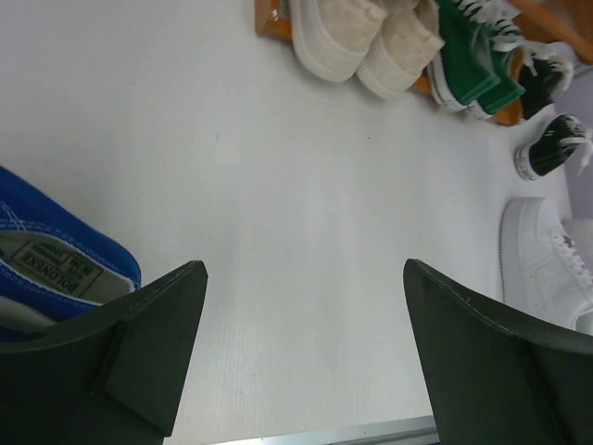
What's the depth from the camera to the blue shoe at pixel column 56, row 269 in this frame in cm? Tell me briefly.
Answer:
25 cm.
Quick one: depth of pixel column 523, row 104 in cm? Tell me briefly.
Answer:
Looks like 64 cm.
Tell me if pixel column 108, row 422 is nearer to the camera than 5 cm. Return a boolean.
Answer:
false
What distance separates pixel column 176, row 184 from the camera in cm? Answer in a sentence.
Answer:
It's 32 cm away.
